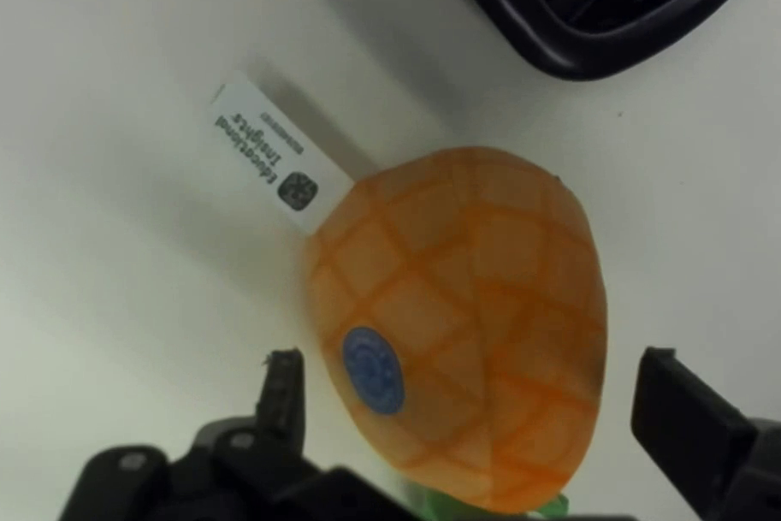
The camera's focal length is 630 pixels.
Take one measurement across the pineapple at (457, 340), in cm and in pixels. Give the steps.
Actual span: about 7.4 cm
Opposite edges: (331, 382), (605, 291)
Apparent span = sqrt((605 - 331)^2 + (382 - 291)^2) = 289 px
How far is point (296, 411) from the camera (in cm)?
14.0
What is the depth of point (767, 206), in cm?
25.7
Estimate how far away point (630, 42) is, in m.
0.192
